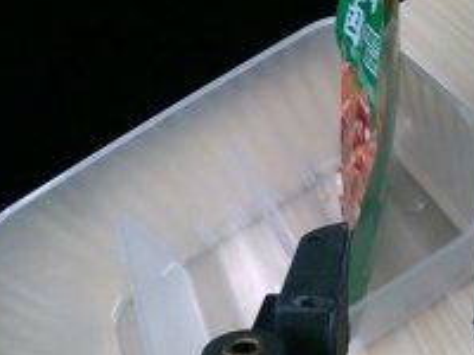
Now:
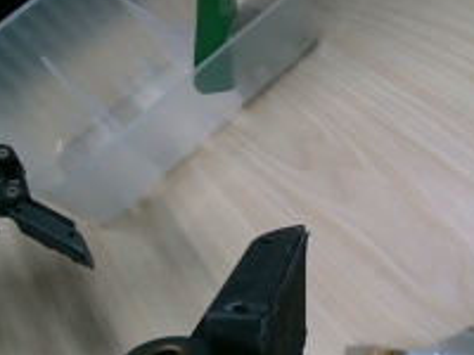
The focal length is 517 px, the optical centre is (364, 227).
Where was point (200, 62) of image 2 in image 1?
hidden
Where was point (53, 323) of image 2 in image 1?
out of view
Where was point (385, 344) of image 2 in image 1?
out of view
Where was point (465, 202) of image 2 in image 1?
out of view
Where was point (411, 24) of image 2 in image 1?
out of view
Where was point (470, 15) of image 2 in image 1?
out of view
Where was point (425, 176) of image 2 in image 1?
out of view
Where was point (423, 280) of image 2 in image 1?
out of view
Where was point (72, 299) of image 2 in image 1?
out of view
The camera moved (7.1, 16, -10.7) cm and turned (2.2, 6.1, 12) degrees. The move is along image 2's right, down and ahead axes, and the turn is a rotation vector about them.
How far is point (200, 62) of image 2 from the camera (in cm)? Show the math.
Same point in image 1: hidden, so can't triangulate
Estimated depth ~ 32.4 cm
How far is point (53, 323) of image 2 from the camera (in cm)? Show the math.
Same point in image 1: out of view, so can't triangulate
Estimated depth ~ 32.4 cm
